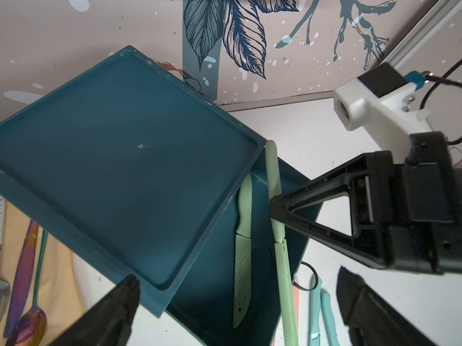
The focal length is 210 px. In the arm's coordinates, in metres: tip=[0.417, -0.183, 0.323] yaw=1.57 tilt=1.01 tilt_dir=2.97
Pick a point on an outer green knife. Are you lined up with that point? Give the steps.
Outer green knife: pixel (241, 292)
Where the gripper would land, going straight down: (211, 285)
Error right in the picture ~ 0.041 m
Error up in the picture ~ -0.005 m
Picture right, in the arm's axes = (cos(yaw), sin(yaw)) = (cos(1.57), sin(1.57)) = (0.001, 1.000)
Picture up, in the arm's axes = (-sin(yaw), cos(yaw)) = (-1.000, 0.001)
Move = error right * picture right + error up * picture up = 0.041 * (0.001, 1.000) + (-0.005) * (-1.000, 0.001) = (0.005, 0.041) m
Goal = tip + move = (0.417, -0.183) + (0.005, 0.041) = (0.422, -0.142) m
Distance to move = sqrt(0.005**2 + 0.041**2) = 0.041 m
Lined up (within 0.02 m)? 0.041 >= 0.02, so no
